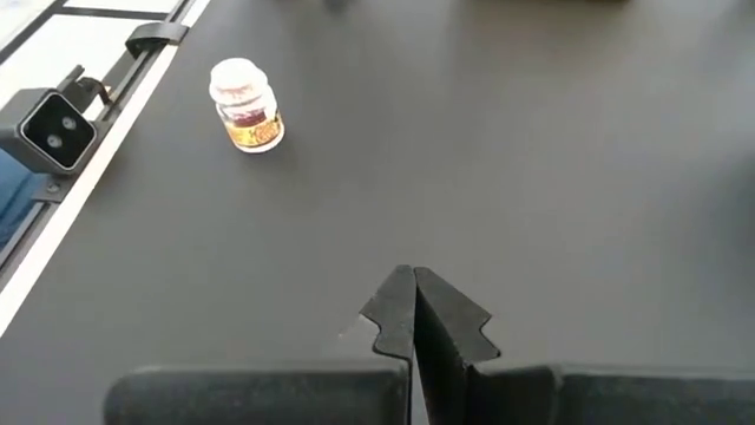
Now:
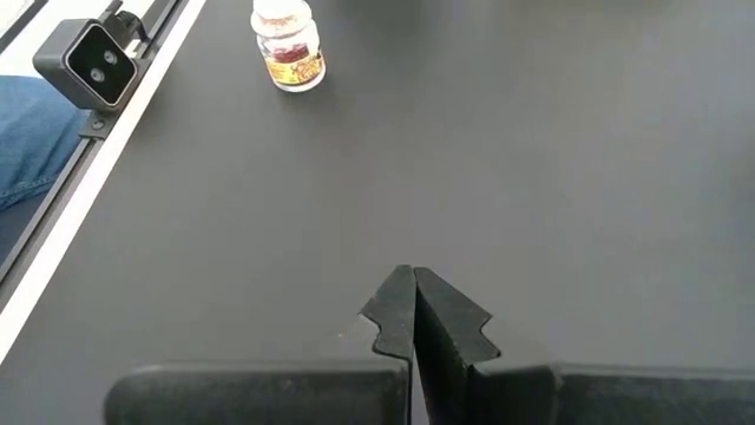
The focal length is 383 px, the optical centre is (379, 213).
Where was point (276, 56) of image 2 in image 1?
[235, 121]
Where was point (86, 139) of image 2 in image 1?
[40, 203]
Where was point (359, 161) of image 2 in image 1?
[316, 219]
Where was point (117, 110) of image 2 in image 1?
[74, 173]
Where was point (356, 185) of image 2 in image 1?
[314, 244]
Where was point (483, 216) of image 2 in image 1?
[435, 270]
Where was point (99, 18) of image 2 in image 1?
[58, 86]
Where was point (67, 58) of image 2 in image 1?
[23, 127]
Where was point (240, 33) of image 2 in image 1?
[201, 100]
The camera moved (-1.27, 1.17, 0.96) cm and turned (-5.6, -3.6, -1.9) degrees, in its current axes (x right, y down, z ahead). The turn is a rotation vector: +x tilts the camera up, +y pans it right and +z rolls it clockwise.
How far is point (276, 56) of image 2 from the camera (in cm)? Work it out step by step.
Same point in image 1: (235, 121)
Lens distortion: small
Without the rotation = (235, 121) rotated by (5.6, 3.6, 1.9) degrees = (262, 78)
Shift in y = 78 - 56 = 22 px
Pixels from centre = 78 - 213 = -135 px
Depth = (focal length × move down - pixels from centre × move ahead) / shift = (383 × 1.17 - (-135) × 0.96) / 22 = (448.11 - (-129.6)) / 22 = 577.71 / 22 = 26.3 cm
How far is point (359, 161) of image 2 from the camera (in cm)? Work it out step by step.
Same point in image 1: (316, 219)
Lens distortion: small
Without the rotation = (316, 219) rotated by (5.6, 3.6, 1.9) degrees = (341, 180)
Shift in y = 180 - 161 = 19 px
Pixels from centre = 180 - 213 = -33 px
Depth = (focal length × move down - pixels from centre × move ahead) / shift = (383 × 1.17 - (-33) × 0.96) / 19 = (448.11 - (-31.68)) / 19 = 479.79 / 19 = 25.3 cm
